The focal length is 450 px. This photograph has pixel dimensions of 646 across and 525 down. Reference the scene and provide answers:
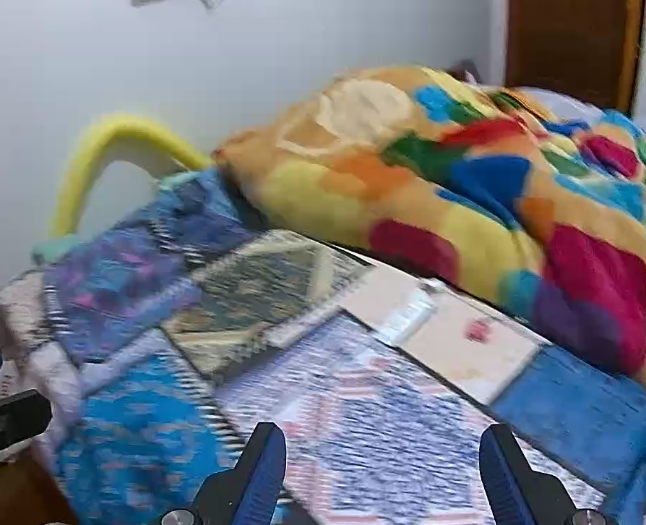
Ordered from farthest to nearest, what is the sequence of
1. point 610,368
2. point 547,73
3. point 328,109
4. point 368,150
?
point 547,73 → point 328,109 → point 368,150 → point 610,368

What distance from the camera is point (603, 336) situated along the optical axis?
0.391 m

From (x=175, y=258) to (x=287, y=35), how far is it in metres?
1.292

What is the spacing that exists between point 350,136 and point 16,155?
95.5 centimetres

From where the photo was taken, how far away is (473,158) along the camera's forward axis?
25.23 inches

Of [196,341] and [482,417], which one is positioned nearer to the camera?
[482,417]

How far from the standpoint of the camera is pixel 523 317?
0.469 meters

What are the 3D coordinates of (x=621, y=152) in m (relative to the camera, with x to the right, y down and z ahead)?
(0.591, -0.247, 0.738)

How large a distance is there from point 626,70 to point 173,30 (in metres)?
1.845

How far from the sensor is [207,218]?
0.723m

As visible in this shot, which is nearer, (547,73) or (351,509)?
(351,509)

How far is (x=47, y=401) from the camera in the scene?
0.488 ft

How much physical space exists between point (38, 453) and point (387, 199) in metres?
0.592

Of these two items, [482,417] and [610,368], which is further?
[610,368]

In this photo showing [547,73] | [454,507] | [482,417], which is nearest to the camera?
[454,507]

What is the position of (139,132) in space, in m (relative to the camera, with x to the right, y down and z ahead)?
(-0.561, -0.404, 1.238)

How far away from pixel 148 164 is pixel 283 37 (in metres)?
0.690

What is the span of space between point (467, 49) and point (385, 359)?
2566 millimetres

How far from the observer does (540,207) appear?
0.503 meters

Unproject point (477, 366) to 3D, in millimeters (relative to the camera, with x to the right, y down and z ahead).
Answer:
(145, 97, 393)

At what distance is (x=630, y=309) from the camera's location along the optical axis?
0.391m

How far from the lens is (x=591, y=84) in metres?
2.201

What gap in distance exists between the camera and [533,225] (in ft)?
1.648
